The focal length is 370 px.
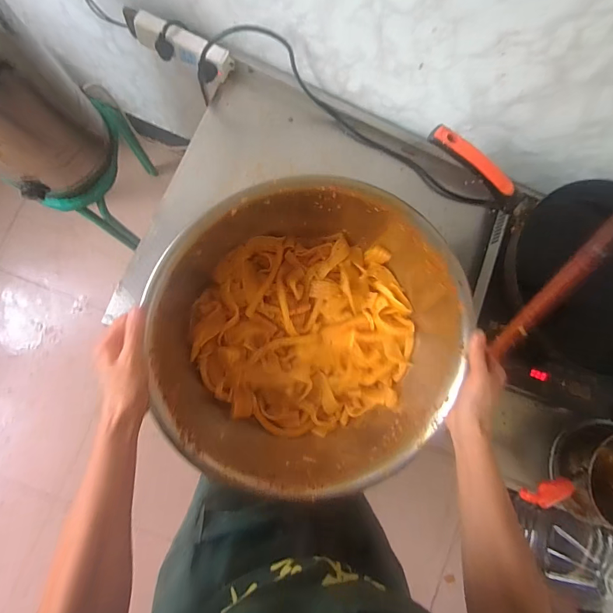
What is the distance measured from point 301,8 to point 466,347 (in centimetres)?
54.8

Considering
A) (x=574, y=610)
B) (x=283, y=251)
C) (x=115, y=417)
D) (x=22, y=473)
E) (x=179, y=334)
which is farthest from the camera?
(x=22, y=473)

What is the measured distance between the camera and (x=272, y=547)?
47.4 centimetres

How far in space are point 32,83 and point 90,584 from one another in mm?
721

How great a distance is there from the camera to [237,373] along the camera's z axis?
0.531 m

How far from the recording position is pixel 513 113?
1.928 feet

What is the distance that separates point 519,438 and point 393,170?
591 mm

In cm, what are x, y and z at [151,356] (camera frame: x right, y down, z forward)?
(-17.2, 5.5, 41.5)

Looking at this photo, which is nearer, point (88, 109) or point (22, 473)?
point (88, 109)

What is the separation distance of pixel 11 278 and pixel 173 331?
116.3 cm

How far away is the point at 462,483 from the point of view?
42.7 cm

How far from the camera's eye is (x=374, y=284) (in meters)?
0.555

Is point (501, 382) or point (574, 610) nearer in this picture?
point (501, 382)

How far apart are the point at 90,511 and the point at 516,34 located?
2.401ft

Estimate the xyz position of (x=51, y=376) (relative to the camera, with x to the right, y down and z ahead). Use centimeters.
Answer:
(-87.4, 23.9, 128.5)

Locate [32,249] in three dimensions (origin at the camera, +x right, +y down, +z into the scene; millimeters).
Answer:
(-921, -194, 1252)

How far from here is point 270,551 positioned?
467 millimetres

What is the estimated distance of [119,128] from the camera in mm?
920

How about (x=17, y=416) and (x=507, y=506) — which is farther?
(x=17, y=416)

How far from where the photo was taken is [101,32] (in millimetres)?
796

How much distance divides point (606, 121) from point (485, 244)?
26.4cm

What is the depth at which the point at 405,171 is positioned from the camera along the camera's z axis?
0.746 m

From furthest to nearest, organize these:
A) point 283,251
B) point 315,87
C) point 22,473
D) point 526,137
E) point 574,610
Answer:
point 22,473
point 574,610
point 315,87
point 526,137
point 283,251
